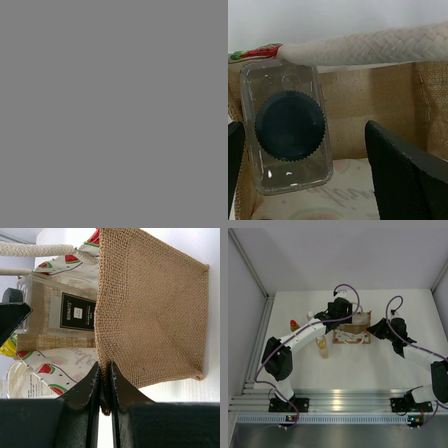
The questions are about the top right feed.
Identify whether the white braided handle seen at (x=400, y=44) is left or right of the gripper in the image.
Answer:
Right
